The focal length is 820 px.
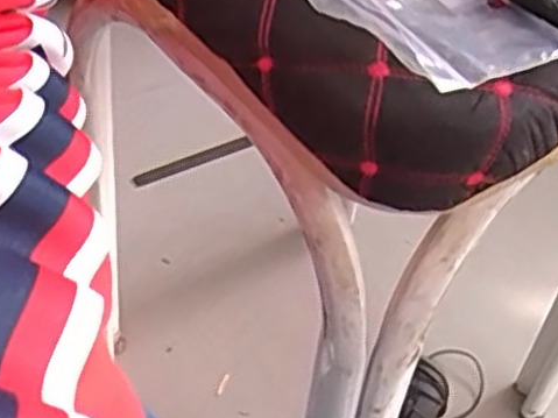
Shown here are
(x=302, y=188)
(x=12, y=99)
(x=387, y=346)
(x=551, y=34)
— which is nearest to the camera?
(x=12, y=99)

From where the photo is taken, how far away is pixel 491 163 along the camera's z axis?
0.924ft

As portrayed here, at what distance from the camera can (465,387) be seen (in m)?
0.72

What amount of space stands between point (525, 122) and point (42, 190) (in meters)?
0.16

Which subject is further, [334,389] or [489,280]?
[489,280]

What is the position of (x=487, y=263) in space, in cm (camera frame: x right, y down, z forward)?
(21.5, 5.6, 84.4)

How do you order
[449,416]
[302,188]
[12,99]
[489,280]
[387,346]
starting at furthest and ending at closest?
1. [489,280]
2. [449,416]
3. [387,346]
4. [302,188]
5. [12,99]

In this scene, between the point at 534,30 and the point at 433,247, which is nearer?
the point at 534,30

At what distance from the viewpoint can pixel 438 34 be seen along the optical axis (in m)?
0.27

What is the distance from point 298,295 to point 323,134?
572 mm

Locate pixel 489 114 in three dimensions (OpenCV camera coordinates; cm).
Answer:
(7.1, -3.2, 27.2)

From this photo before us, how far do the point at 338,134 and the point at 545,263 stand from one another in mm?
590

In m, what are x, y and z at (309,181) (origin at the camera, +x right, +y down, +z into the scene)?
(0.012, -0.011, 0.318)

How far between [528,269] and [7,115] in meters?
0.69

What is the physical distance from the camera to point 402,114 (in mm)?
271

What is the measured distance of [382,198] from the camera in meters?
0.30

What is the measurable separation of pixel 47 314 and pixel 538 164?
193 millimetres

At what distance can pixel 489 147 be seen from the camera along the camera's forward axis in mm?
278

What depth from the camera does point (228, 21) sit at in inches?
12.05

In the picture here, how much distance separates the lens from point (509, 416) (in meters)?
0.71

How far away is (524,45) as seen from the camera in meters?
0.27

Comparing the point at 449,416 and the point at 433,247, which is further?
the point at 449,416

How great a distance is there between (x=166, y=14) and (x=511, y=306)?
0.58 meters
